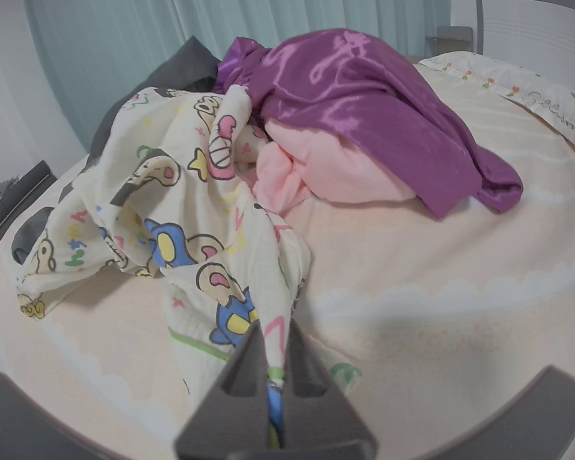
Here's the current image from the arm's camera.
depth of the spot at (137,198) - 7.7 cm.
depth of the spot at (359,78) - 9.7 cm.
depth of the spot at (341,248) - 10.5 cm.
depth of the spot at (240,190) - 10.7 cm.
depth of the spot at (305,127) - 11.3 cm.
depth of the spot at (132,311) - 9.4 cm.
